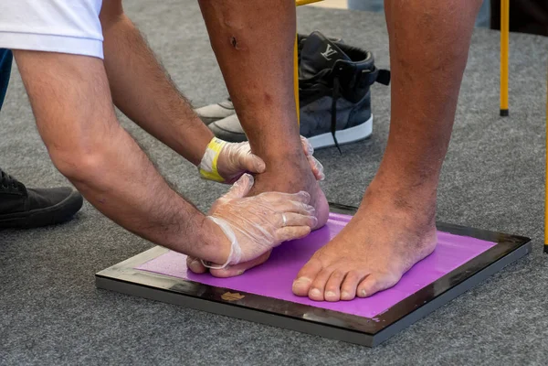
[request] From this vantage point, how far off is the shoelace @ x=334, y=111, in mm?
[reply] approx. 2566 millimeters
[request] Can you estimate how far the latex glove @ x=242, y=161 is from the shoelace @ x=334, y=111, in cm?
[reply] approx. 55.1 centimeters
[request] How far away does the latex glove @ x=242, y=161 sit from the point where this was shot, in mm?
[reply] approx. 2049 millimeters
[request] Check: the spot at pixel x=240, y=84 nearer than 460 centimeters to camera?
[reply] yep
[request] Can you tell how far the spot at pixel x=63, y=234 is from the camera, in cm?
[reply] approx. 218.7 centimeters
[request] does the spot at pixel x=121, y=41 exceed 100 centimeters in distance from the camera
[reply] yep
